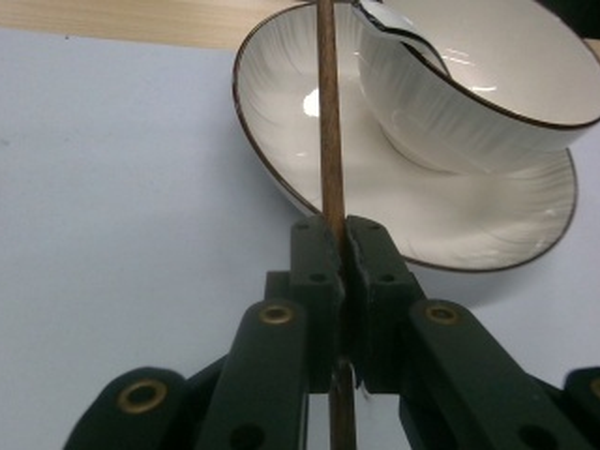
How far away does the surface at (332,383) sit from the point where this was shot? 7.9 cm
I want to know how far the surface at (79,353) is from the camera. 13.4 cm
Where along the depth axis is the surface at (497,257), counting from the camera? 17.5 cm
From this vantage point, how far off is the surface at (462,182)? 21.8 cm
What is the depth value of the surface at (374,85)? 17.8 cm
